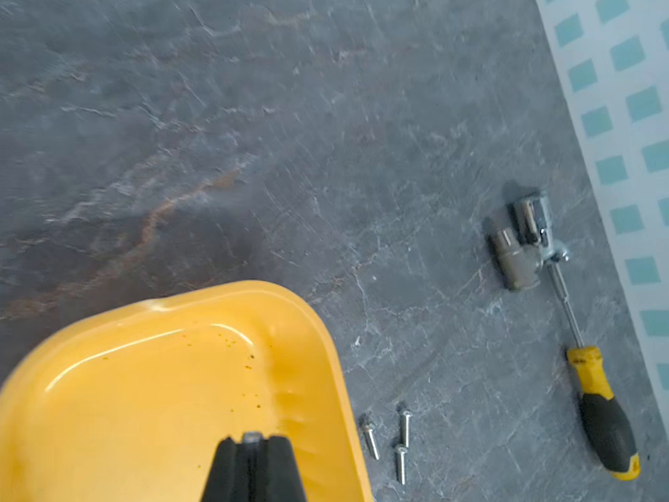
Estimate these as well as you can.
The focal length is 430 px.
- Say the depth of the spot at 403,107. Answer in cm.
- ~40.3cm
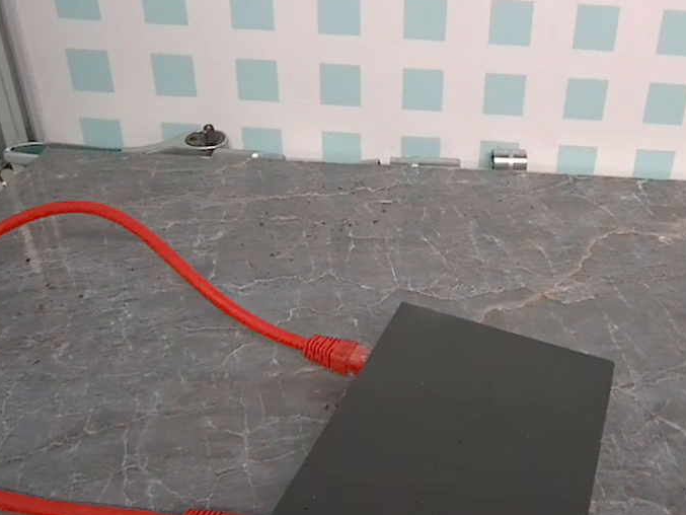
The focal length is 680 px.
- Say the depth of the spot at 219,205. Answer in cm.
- ~43.7cm
